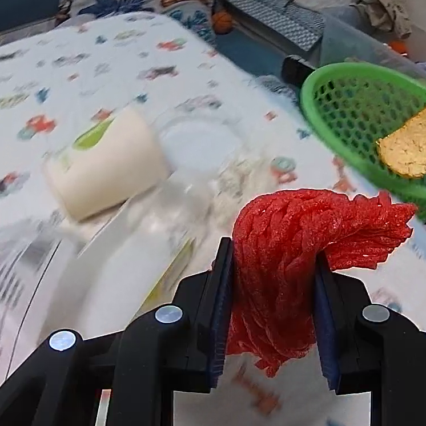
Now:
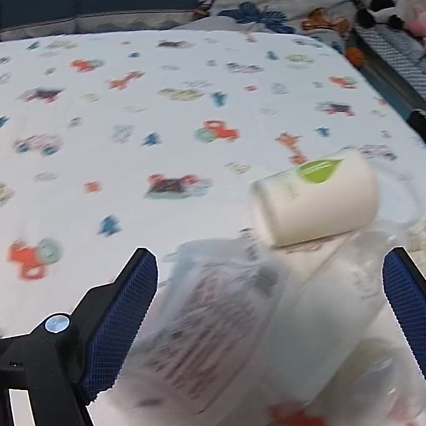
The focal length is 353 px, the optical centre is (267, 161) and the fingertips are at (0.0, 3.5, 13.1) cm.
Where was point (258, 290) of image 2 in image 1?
[28, 262]
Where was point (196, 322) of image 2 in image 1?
out of view
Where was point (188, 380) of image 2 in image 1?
out of view
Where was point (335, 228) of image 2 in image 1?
[128, 188]
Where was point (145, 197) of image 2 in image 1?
out of view
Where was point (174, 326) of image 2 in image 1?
out of view
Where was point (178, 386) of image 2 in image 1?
out of view
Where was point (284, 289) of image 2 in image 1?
[54, 258]
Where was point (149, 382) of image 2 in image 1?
out of view
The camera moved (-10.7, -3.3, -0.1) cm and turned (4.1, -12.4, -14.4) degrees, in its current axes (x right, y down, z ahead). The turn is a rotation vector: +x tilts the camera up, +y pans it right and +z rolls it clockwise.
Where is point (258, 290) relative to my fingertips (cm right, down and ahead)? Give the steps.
In image 1: (28, 262)
Lens distortion: too large to triangulate
Estimated depth ≈ 18.6 cm
Right of the camera ≈ -0.5 cm
Down from the camera ≈ 7.2 cm
From the fingertips = (right, down, depth) − fingertips = (-0.5, 7.2, 18.6) − (0.0, 3.5, 13.1) = (-0.5, 3.7, 5.5) cm
Would the fingertips close on that exact spot? no
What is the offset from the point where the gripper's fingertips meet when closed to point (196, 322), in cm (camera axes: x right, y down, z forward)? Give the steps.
In image 1: out of view, so can't triangulate
Estimated depth ≈ 15.7 cm
Right of the camera ≈ -3.5 cm
Down from the camera ≈ 7.9 cm
From the fingertips = (right, down, depth) − fingertips = (-3.5, 7.9, 15.7) − (0.0, 3.5, 13.1) = (-3.5, 4.4, 2.6) cm
Would the fingertips close on that exact spot? no
